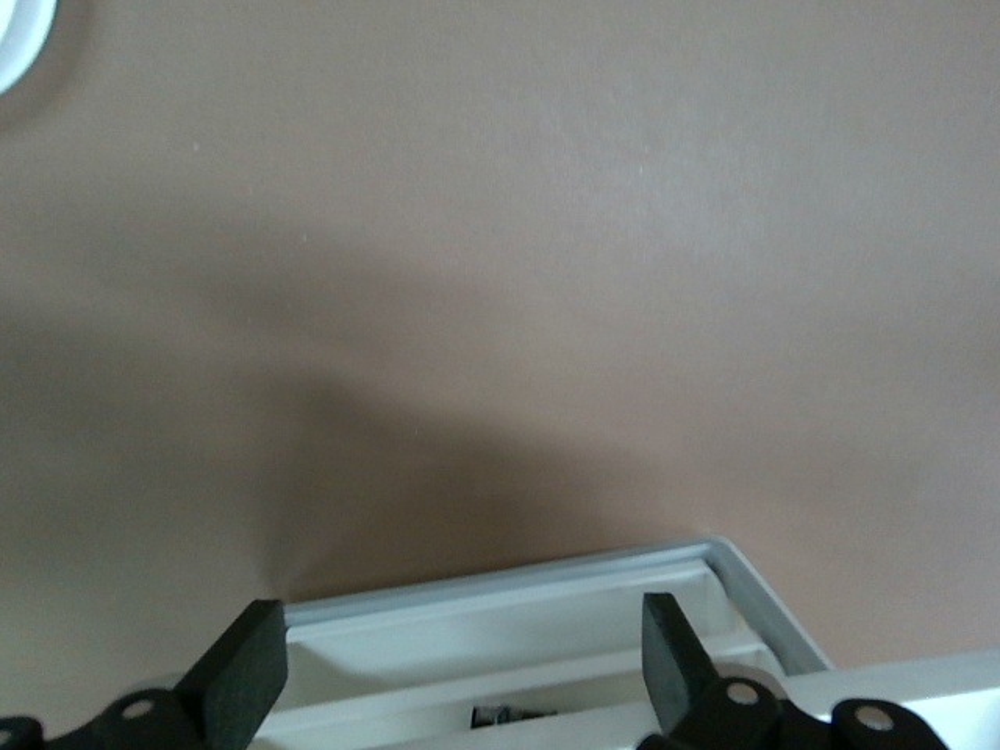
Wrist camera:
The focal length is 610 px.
Say how far the tool tip is from the drawer at pixel column 547, row 617. I need it in centimetres. Leave out the unit.
Answer: 19.8
